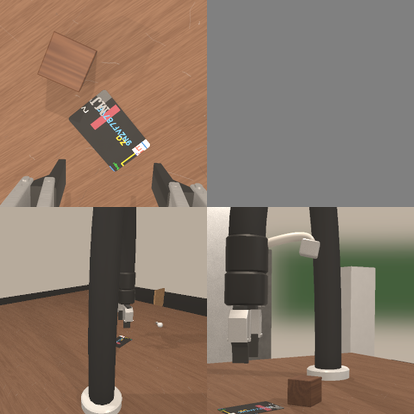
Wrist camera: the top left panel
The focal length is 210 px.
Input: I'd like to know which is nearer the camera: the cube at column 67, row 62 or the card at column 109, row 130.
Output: the cube
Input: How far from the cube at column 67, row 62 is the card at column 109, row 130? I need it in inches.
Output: 3.8 inches
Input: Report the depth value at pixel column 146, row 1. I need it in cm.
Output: 21.2 centimetres
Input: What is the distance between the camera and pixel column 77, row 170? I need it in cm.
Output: 24.9 centimetres
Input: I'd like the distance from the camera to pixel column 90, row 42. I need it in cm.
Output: 21.9 centimetres
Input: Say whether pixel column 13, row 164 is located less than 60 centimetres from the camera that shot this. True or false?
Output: true
